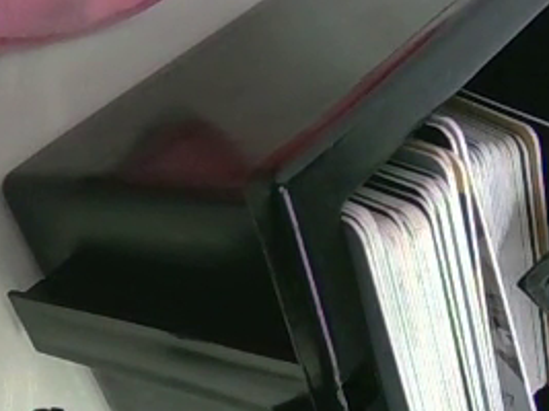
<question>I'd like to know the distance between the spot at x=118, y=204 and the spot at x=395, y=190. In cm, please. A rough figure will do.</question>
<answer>4 centimeters</answer>
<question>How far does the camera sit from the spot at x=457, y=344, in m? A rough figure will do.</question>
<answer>0.13 meters</answer>
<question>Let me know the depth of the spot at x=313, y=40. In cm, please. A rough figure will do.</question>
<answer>16 centimeters</answer>
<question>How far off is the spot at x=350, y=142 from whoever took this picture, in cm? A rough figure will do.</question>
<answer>11 centimeters</answer>
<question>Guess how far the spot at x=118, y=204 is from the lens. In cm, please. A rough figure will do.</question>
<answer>13 centimeters</answer>
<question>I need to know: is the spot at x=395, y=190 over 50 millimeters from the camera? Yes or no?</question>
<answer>Yes</answer>
